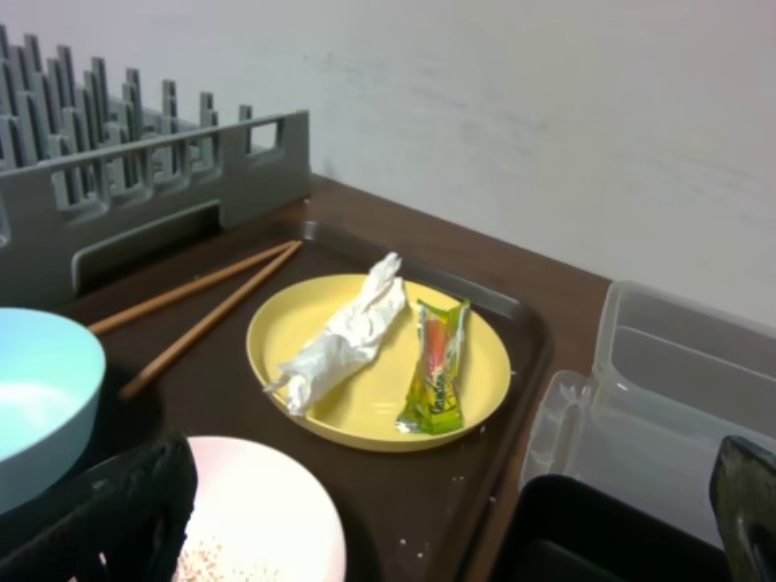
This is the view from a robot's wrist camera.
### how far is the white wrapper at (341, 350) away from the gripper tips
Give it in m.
0.265 metres from the fingertips.

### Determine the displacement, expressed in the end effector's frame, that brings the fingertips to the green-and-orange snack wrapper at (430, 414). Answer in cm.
Move the gripper 1.1 centimetres to the left, 14.0 centimetres down and 19.8 centimetres forward.

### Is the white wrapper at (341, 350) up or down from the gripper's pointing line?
For pointing at the white wrapper at (341, 350), the required vertical shift in the tool frame is down.

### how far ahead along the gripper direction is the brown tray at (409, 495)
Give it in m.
Estimated 0.145 metres.

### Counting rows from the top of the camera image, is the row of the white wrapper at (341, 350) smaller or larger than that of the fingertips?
The row number is smaller for the white wrapper at (341, 350).

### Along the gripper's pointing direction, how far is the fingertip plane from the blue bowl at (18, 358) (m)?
Roughly 0.165 metres ahead of the tips.

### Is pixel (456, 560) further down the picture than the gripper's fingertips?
Yes.

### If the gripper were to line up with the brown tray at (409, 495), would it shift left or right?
Looks like left.

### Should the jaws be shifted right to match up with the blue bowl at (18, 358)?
no

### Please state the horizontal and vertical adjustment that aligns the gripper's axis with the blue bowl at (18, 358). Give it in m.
In the tool frame, pointing the fingers straight at the blue bowl at (18, 358) calls for a shift of 0.231 metres to the left and 0.078 metres down.

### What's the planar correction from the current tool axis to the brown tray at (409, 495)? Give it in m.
The sideways and vertical offset from the gripper's axis to the brown tray at (409, 495) is 0.021 metres to the left and 0.154 metres down.

